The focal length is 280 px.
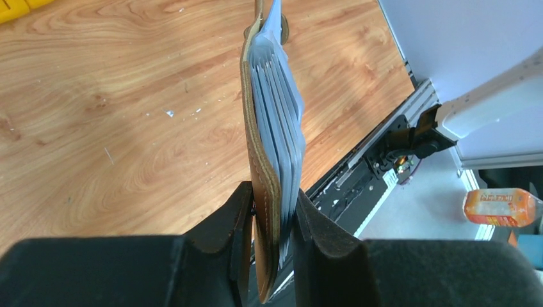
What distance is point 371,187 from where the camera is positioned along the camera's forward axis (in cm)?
59.8

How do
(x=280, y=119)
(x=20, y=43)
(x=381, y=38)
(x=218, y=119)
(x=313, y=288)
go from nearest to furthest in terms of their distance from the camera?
(x=313, y=288)
(x=280, y=119)
(x=20, y=43)
(x=218, y=119)
(x=381, y=38)

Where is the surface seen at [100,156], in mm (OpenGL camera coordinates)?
(-209, 0, -327)

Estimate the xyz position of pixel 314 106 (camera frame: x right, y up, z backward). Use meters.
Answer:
(0.073, 0.096, -0.534)

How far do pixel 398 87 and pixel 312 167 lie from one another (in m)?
0.377

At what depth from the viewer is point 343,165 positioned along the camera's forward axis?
1.850 feet

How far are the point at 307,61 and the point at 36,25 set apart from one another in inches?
15.96

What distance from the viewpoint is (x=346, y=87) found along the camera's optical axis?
1.955 ft

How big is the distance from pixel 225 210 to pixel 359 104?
562 mm

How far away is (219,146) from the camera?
0.415 meters

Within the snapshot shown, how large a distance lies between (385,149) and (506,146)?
42.1cm

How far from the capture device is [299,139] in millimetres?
109

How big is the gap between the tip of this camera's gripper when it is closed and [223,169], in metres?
0.276

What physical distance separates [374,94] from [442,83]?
12.03 inches

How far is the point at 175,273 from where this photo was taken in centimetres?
3.8

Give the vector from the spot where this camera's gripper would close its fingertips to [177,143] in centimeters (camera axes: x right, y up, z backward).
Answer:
(-13.5, 3.6, -23.0)

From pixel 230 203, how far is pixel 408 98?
0.748m

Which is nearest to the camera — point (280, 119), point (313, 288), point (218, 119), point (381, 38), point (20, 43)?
point (313, 288)

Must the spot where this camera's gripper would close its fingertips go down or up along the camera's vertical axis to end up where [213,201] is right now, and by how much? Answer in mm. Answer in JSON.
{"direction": "down", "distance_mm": 46}

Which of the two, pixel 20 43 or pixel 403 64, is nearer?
pixel 20 43

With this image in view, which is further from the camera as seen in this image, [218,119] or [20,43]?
[218,119]

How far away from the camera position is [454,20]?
2.290 ft

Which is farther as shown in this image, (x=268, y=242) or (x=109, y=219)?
(x=109, y=219)

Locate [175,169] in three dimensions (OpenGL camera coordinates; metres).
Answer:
(-0.136, -0.018, -0.374)

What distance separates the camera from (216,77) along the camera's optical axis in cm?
42.4

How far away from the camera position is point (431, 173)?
0.757 meters

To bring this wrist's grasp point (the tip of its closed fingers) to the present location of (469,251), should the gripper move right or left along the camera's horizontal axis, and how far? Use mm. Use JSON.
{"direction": "right", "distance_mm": 24}
